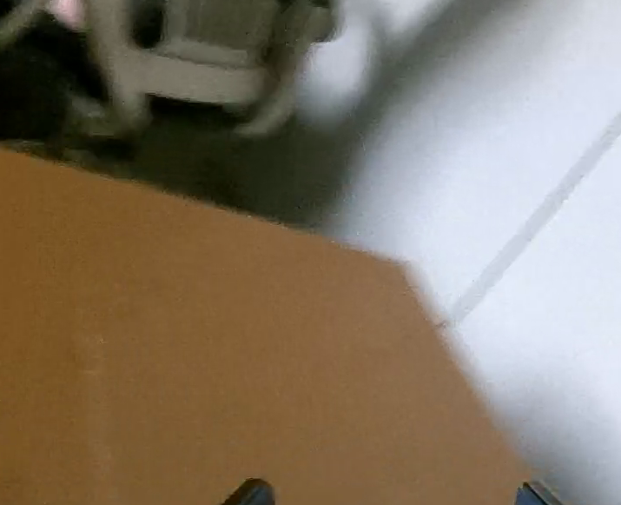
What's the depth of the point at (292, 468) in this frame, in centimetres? Its depth is about 27.6 cm.
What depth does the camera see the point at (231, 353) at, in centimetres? The depth is 31.7 cm.
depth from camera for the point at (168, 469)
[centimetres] Looks like 24.2 cm.
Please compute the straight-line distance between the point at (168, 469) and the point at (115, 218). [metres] Estimated: 0.159 m.
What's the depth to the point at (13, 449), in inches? The camera is 8.3 in from the point at (13, 449).
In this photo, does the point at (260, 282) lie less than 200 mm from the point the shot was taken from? No.
